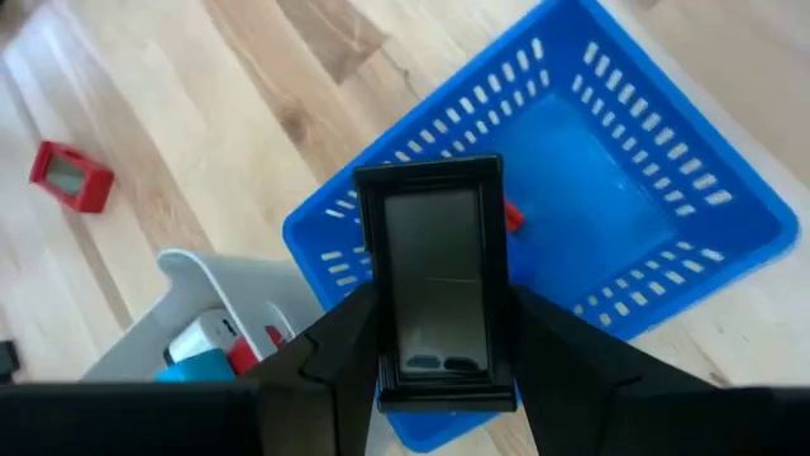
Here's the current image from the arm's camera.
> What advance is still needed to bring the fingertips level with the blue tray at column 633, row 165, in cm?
approx. 8.5 cm
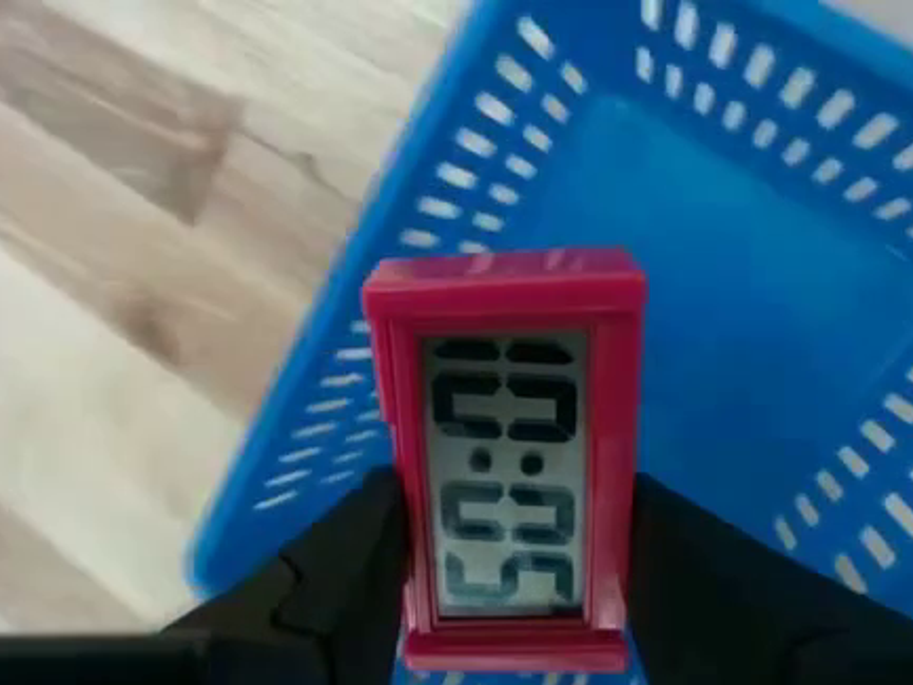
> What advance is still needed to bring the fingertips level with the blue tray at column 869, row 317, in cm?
approx. 4.6 cm
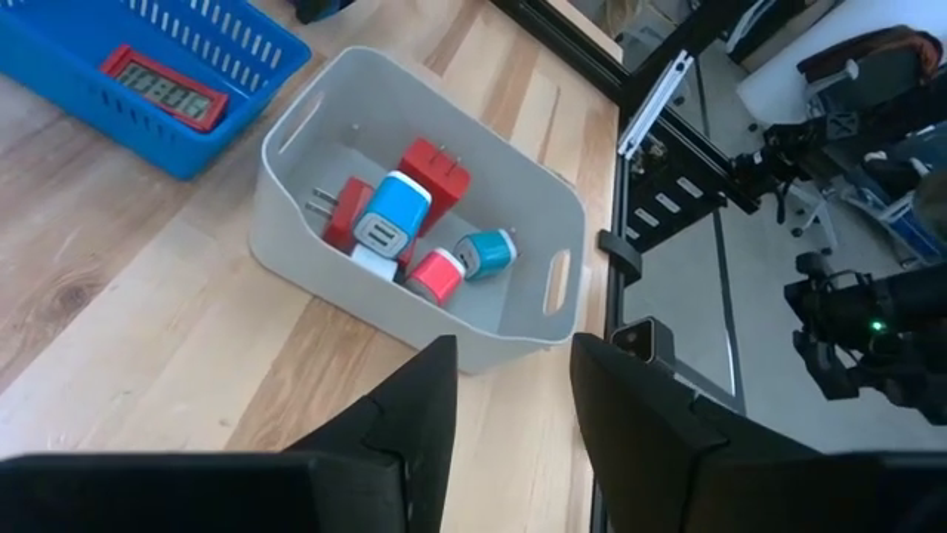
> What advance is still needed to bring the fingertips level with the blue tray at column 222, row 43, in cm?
approx. 24.9 cm
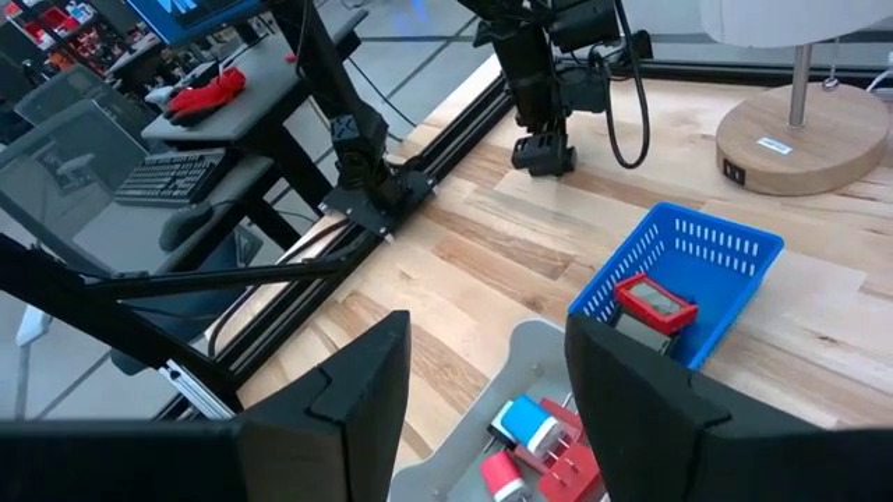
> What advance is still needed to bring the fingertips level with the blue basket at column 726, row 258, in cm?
approx. 29.8 cm
